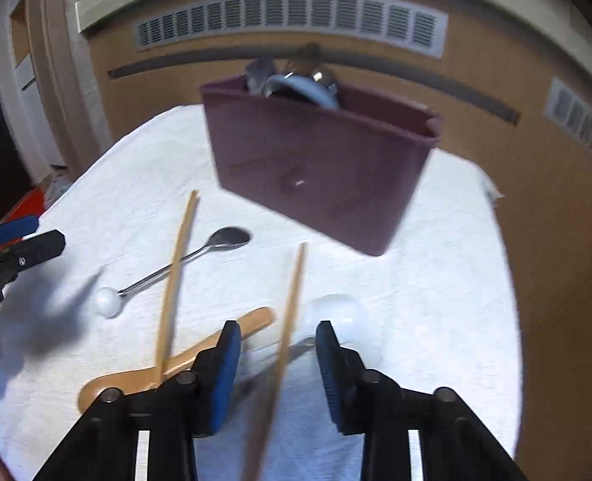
How far into the scene is the spoon at (334,311), counting from the camera? Report lengths in inches. 6.4 in
How much distance separates the camera from the chopstick at (289,311)? Report lengths in inches. 6.4 in
Distance between the chopstick at (289,311) and the spoon at (334,311) please
Report lengths in inches. 1.2 in
For this image, determine the depth of point (262,254). Report lengths in inches. 7.7 in
